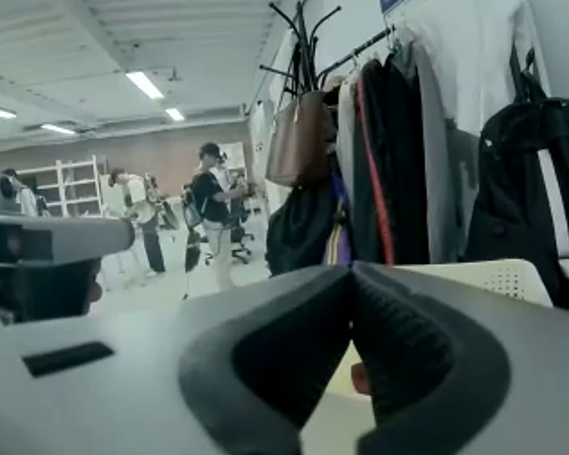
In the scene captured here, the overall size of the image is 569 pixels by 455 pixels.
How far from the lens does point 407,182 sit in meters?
0.663

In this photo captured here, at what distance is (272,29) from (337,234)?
8.880ft

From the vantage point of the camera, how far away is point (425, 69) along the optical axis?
1.657ft

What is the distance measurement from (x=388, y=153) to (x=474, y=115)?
25.6cm

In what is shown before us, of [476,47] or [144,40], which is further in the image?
[144,40]

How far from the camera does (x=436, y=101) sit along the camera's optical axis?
0.517m

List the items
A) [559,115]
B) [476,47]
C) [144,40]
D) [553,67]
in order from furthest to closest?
1. [144,40]
2. [553,67]
3. [476,47]
4. [559,115]

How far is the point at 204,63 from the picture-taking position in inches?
128.80

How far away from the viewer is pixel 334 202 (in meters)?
0.831

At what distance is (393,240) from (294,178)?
0.341 m

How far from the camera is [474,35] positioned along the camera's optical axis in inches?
16.90

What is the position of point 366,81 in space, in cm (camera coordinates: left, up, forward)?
(-22.9, 41.5, 68.2)

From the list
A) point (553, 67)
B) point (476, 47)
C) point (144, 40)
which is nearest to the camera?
point (476, 47)

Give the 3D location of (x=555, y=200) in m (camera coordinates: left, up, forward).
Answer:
(-0.496, 0.010, 0.361)

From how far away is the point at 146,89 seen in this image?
10.515 ft

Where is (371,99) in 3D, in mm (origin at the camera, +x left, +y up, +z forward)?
(-241, 355, 682)

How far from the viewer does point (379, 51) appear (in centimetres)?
84.0

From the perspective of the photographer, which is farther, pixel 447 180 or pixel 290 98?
pixel 290 98

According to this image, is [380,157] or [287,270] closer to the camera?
[380,157]

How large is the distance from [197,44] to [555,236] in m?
3.528

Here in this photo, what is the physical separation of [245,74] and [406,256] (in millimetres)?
4124

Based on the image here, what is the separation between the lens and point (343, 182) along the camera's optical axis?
2.888 ft

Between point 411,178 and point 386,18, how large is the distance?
79.6 cm
